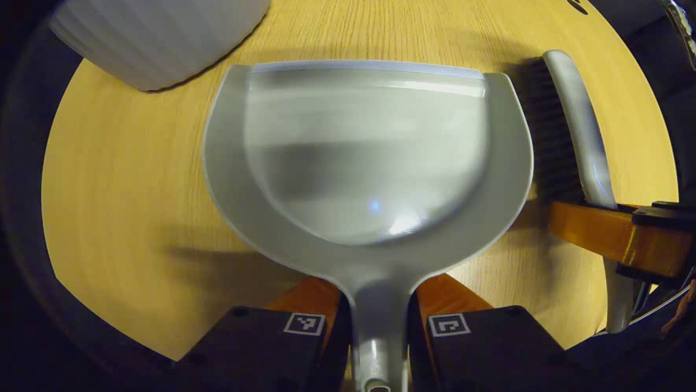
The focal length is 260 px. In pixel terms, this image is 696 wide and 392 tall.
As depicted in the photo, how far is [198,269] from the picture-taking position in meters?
0.148

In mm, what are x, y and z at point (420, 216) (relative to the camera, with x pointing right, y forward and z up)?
(40, 136, -13)

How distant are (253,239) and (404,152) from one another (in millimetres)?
95

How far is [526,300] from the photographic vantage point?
135mm

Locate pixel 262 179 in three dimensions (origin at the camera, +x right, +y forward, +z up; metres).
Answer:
(-0.049, 0.139, 0.010)

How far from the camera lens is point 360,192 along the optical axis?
0.138 meters

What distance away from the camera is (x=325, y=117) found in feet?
0.445

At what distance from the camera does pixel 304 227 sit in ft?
0.455

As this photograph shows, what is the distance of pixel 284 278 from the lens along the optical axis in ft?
0.474

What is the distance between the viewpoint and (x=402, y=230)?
13.5 centimetres

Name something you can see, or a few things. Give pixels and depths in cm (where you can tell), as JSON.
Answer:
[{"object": "dustpan", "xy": [366, 150], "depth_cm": 13.7}, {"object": "tabletop", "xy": [125, 214]}]

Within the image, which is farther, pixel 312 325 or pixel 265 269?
pixel 265 269

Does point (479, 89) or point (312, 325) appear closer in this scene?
point (312, 325)

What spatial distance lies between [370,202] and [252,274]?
0.299ft

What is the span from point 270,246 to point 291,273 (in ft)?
0.125

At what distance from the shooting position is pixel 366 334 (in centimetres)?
9.6

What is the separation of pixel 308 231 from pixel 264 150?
5.8 cm
